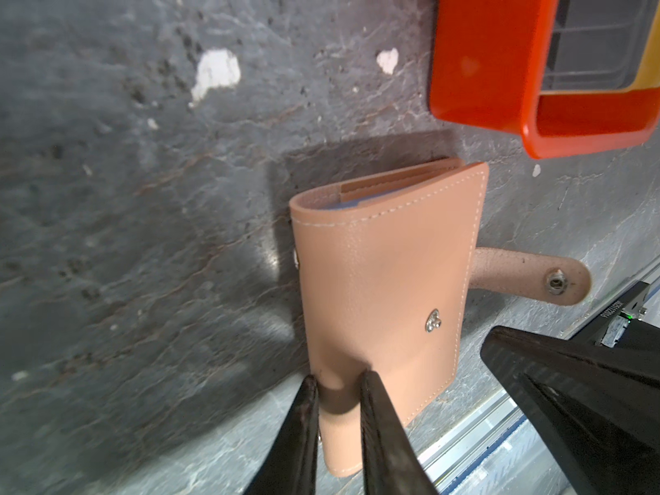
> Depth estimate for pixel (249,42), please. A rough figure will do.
~7 cm
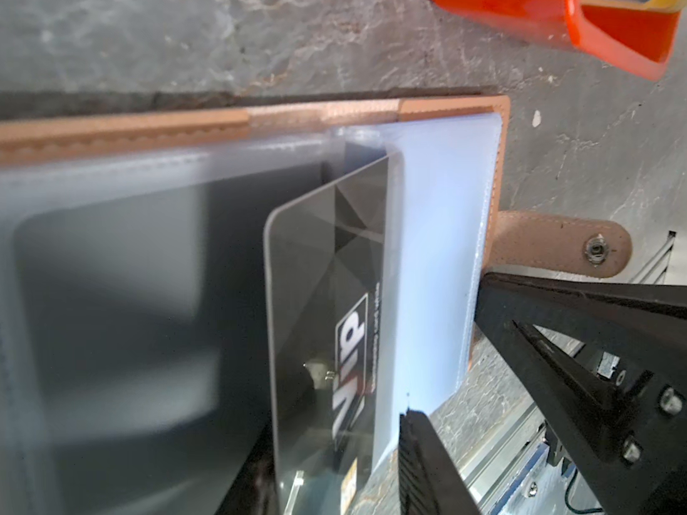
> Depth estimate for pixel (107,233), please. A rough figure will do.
~6 cm
